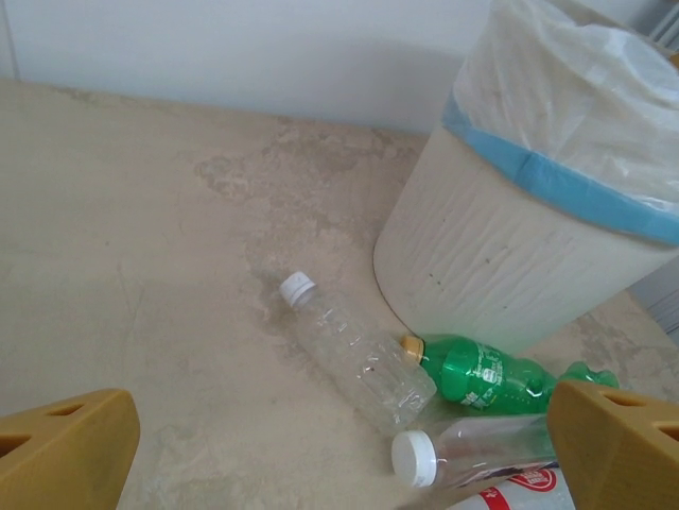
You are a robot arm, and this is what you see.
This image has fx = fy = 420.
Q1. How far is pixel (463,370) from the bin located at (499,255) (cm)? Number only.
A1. 11.1

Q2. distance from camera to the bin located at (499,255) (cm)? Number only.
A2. 33.9

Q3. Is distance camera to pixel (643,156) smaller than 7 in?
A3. No

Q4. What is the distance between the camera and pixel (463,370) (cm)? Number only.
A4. 37.3

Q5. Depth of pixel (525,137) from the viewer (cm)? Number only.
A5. 28.4

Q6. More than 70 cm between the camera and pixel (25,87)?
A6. No

